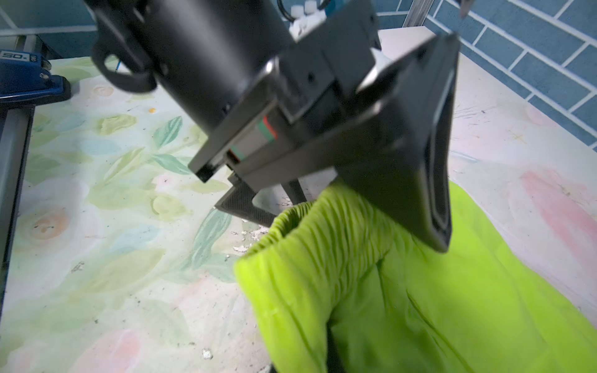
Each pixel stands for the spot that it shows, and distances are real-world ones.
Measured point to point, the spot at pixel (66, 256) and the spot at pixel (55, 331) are 4.9 cm apart.
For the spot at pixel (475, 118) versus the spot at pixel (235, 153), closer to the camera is the spot at pixel (235, 153).
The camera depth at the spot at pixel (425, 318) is 15.0 cm.
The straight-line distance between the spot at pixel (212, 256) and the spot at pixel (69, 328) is 9.5 cm.
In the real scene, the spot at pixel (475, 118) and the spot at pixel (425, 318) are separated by 33.2 cm, point to point.
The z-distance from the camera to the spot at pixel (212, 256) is 17.7 cm.
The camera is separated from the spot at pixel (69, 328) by 14.1 cm.
